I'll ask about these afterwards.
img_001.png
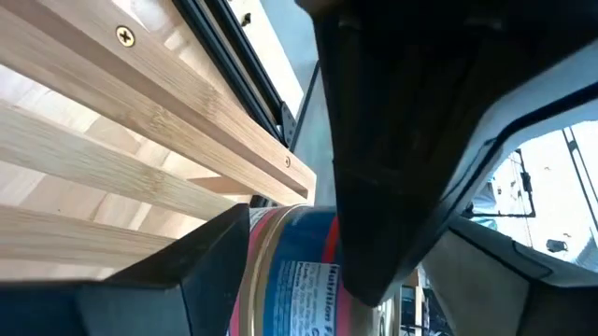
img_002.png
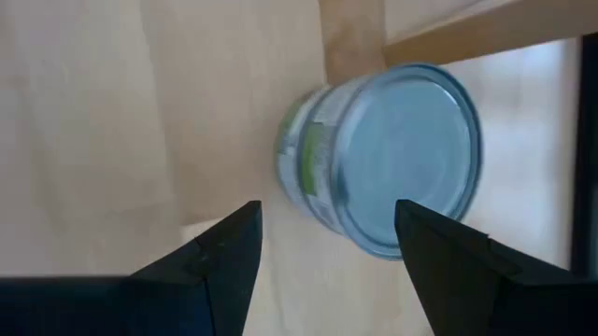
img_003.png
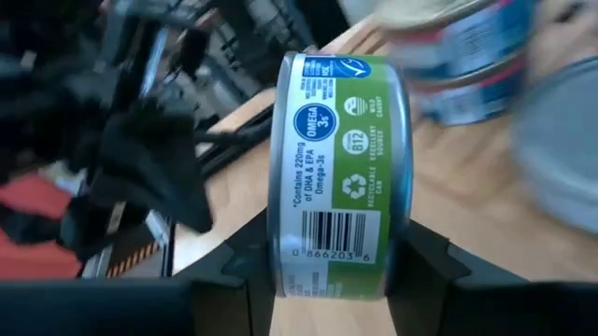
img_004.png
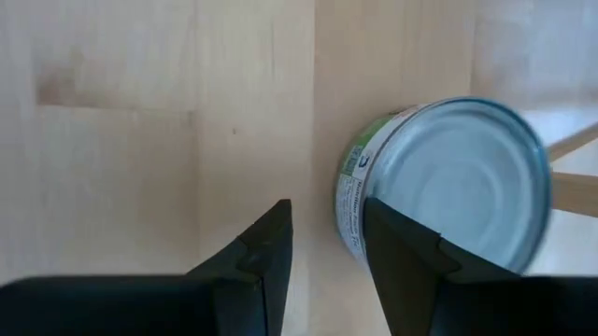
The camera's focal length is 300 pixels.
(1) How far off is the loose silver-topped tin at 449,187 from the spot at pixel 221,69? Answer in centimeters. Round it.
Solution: 10
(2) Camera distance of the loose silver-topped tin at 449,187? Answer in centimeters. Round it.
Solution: 13
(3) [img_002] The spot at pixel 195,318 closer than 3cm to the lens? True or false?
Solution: false
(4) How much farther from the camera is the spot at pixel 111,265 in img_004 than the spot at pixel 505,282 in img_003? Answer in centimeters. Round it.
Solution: 6
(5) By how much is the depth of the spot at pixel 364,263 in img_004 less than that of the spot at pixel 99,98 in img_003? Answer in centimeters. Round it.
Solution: 6
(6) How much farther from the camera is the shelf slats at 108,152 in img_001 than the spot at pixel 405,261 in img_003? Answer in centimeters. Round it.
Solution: 4
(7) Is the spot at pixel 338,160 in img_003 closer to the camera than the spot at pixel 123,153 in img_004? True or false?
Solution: true
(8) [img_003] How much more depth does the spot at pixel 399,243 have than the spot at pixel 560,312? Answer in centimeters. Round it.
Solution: 4
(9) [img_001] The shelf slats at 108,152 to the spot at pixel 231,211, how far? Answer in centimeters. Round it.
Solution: 6
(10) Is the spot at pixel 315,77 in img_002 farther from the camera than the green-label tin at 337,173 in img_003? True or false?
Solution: true
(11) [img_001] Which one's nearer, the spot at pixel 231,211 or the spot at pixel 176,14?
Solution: spot at pixel 231,211
